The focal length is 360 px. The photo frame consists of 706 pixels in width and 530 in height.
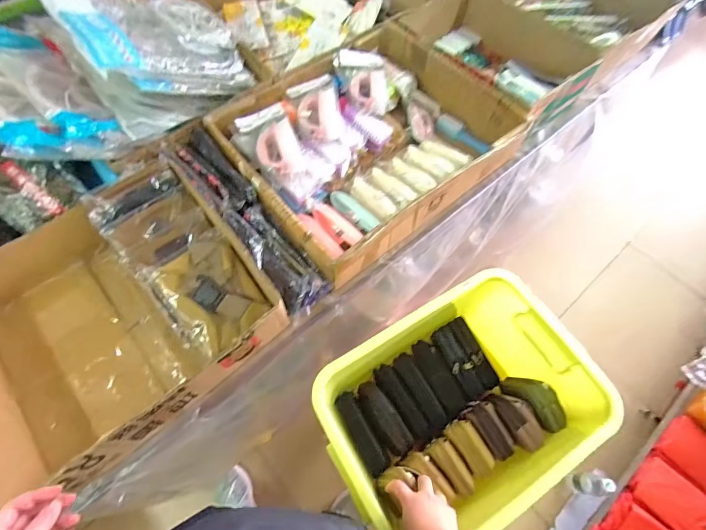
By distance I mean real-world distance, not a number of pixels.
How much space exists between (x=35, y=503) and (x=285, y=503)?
95.3 cm

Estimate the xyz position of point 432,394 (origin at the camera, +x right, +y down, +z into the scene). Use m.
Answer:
(0.185, 0.301, 0.824)

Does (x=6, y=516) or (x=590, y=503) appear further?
(x=590, y=503)

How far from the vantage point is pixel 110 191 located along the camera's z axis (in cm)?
70.5

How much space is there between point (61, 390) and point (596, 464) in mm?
1806

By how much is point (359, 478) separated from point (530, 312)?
477mm

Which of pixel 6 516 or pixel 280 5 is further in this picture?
pixel 280 5

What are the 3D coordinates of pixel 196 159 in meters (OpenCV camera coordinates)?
(-0.354, -0.238, 0.803)

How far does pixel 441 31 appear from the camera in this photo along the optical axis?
111.5 cm

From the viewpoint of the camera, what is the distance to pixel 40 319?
2.316ft

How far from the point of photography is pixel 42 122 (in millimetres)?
713

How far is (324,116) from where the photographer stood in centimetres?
80.8

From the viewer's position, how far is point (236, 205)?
0.759 m

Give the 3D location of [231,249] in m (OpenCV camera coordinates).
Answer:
(-0.236, -0.030, 0.693)

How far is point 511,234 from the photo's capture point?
1.625 m

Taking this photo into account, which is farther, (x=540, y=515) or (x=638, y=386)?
(x=638, y=386)

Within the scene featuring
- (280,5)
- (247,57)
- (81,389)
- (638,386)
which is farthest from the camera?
(638,386)

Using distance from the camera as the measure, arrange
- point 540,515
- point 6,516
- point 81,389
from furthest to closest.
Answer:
point 540,515
point 81,389
point 6,516

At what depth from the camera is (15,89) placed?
2.472 feet

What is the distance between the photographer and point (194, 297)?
26.06 inches

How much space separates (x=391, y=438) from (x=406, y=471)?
14.3 cm

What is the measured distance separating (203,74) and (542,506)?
166.7cm

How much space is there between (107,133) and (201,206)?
0.255m
